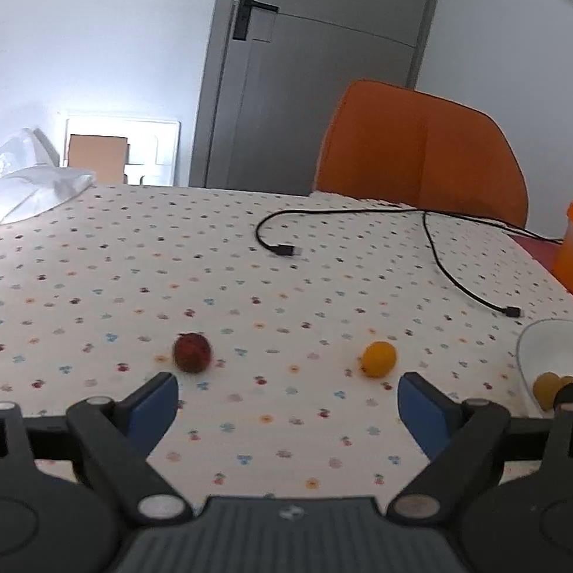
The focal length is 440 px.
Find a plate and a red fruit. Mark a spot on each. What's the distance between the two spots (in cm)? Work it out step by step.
Plate: pixel (566, 348), depth ≈ 33.2 cm
Red fruit: pixel (193, 348), depth ≈ 26.2 cm
Difference in the image plane ≈ 31.0 cm
Depth difference = 33.2 - 26.2 = 7.0 cm
Distance = sqrt(difference in the image plane^2 + depth difference^2) = sqrt(31.0^2 + 7.0^2) = 31.8 cm
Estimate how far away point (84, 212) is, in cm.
42.2
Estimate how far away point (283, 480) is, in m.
0.21
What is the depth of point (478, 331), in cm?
37.3
